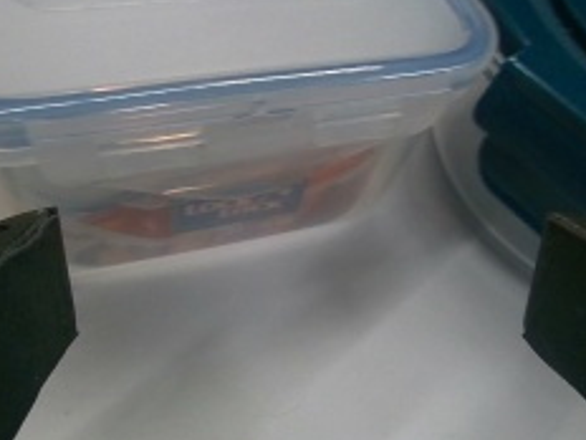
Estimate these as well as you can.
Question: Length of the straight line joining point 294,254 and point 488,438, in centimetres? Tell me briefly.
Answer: Going straight from point 294,254 to point 488,438 covers 7.3 cm.

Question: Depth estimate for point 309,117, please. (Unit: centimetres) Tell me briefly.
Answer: The z-distance from the camera to point 309,117 is 11.1 cm.

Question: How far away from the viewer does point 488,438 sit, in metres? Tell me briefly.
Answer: Point 488,438 lies at roughly 0.143 m from the camera.

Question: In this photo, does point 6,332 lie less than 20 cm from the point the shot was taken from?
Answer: Yes.

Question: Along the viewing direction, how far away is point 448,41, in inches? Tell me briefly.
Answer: The range from the camera to point 448,41 is 4.9 in.

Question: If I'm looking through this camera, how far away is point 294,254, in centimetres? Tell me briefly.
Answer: Point 294,254 appears at a camera distance of 16.4 cm.

